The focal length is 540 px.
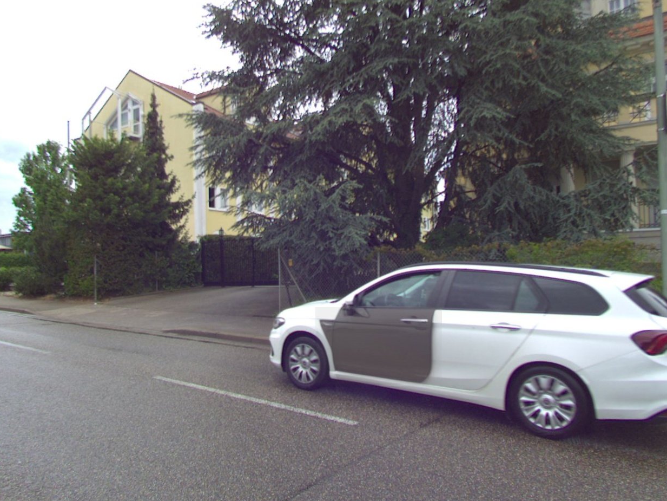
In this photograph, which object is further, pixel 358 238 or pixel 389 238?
pixel 389 238

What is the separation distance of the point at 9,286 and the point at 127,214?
9325 mm

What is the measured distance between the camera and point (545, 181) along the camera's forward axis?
1504cm

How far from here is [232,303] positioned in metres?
16.5

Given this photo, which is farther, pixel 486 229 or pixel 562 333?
pixel 486 229

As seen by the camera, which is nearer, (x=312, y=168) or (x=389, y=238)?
(x=312, y=168)

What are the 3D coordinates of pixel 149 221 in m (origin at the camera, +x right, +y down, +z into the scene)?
(-6.93, -1.07, 19.69)

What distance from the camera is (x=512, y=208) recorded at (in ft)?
43.8

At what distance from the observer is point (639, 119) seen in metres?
20.6

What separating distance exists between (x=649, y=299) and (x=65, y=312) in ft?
51.9

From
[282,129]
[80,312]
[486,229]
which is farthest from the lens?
[80,312]

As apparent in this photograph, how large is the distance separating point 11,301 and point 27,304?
5.44 ft

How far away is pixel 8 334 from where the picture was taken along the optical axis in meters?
10.9

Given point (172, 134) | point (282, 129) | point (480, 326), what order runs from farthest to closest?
point (172, 134)
point (282, 129)
point (480, 326)

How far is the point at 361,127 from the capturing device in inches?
492

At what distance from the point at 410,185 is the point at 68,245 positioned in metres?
12.1

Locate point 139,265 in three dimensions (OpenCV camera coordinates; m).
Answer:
(-7.14, 0.54, 19.23)

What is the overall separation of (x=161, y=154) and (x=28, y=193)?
2920 centimetres

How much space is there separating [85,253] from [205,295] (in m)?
4.40

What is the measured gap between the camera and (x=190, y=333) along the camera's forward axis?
37.0ft

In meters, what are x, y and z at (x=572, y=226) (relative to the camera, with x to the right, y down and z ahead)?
(5.16, -0.53, 12.36)

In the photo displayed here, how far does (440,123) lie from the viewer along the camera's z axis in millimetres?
12000

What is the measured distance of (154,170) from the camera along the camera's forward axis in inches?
847
